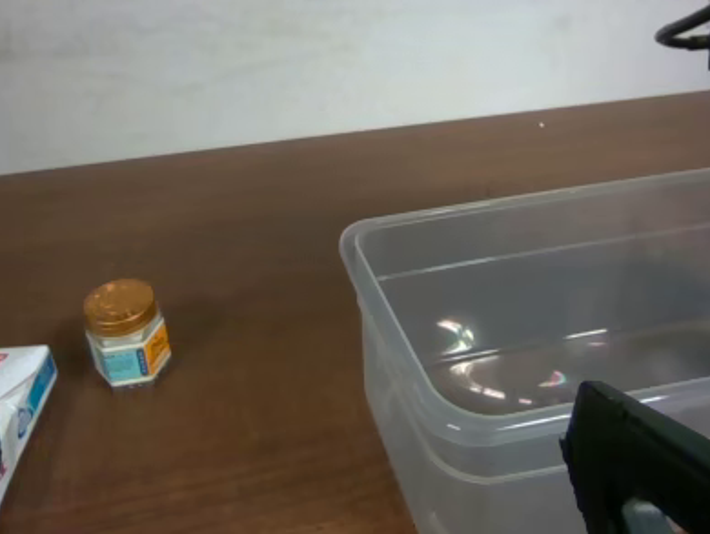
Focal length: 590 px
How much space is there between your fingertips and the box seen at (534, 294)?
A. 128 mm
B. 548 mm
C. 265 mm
C. 265 mm

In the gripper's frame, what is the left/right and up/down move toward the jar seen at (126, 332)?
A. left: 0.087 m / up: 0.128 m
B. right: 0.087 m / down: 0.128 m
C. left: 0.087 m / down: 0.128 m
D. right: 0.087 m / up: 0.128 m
C. left: 0.087 m / down: 0.128 m

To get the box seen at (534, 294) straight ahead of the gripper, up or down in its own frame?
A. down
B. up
A. down

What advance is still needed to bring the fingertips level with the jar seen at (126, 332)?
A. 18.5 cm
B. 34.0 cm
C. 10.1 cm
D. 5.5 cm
A. 18.5 cm

